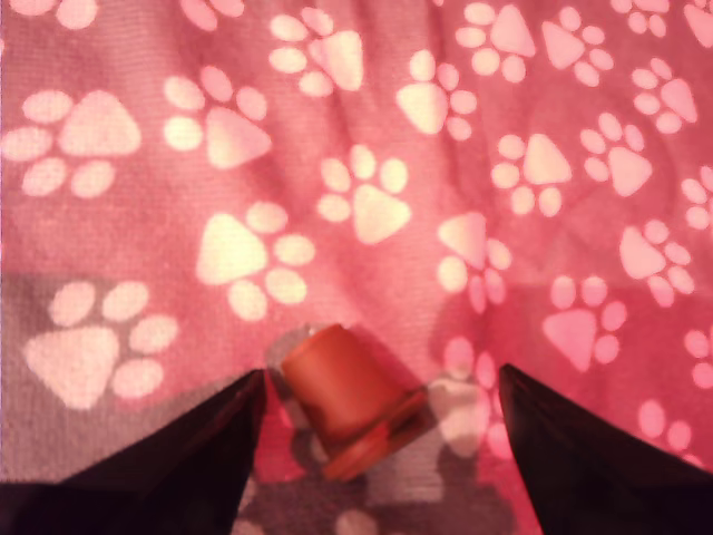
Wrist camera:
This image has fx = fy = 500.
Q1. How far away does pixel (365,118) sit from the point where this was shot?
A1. It's 16.2 centimeters away.

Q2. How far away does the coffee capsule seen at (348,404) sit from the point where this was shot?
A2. It's 11.6 centimeters away.

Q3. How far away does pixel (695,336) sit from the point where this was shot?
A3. It's 18.2 centimeters away.

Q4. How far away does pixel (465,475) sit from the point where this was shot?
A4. It's 14.0 centimeters away.

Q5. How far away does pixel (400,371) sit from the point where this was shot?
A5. It's 14.2 centimeters away.

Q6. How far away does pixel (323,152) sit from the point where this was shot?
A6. It's 15.5 centimeters away.

